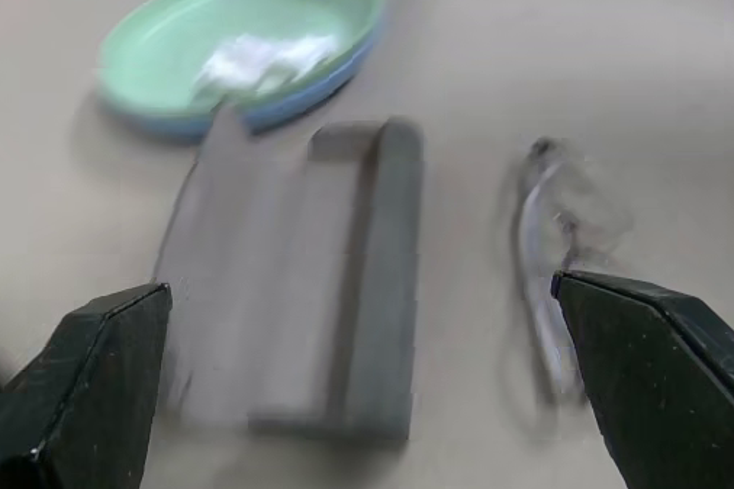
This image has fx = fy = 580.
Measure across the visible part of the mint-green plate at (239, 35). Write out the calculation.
Physical size ≈ 18.6 cm
Edges: (100, 60), (380, 11)
Size in the image = √((380 - 100)² + (60 - 11)²) = 284 px
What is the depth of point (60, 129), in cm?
37.3
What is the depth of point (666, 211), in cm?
24.1
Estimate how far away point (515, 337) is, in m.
0.219
